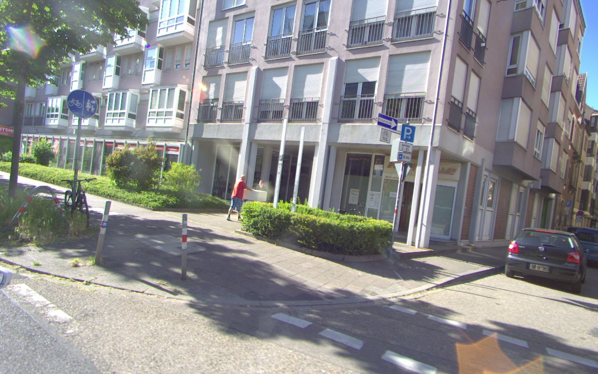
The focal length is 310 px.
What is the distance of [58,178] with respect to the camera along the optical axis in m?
15.0

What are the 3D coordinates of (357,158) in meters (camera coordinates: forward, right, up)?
(15.53, 2.86, 1.78)

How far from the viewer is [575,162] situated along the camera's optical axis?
2937 centimetres

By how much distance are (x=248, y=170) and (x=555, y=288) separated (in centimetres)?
1173

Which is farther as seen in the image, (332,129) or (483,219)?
(483,219)

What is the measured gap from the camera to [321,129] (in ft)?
40.4

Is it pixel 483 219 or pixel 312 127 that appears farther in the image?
pixel 483 219

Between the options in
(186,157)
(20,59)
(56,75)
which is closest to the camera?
(20,59)

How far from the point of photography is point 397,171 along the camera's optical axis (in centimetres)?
1262

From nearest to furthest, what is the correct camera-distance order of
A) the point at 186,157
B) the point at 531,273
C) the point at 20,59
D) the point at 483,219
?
the point at 20,59, the point at 531,273, the point at 483,219, the point at 186,157

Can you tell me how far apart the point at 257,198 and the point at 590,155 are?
145ft

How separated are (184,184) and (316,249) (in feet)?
27.7

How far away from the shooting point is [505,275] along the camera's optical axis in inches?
353

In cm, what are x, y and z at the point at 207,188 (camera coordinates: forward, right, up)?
(1784, -536, 41)

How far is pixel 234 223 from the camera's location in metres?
10.6

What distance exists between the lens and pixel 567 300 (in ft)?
22.5

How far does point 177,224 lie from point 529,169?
1632 cm

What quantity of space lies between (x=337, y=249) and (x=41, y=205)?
6944 mm

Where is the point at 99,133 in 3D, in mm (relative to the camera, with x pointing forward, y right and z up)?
(24380, -15904, 4706)

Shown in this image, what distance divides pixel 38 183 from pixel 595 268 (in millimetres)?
26652

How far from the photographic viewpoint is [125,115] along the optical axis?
843 inches

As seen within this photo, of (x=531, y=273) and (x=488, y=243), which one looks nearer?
(x=531, y=273)

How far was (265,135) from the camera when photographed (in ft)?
45.3
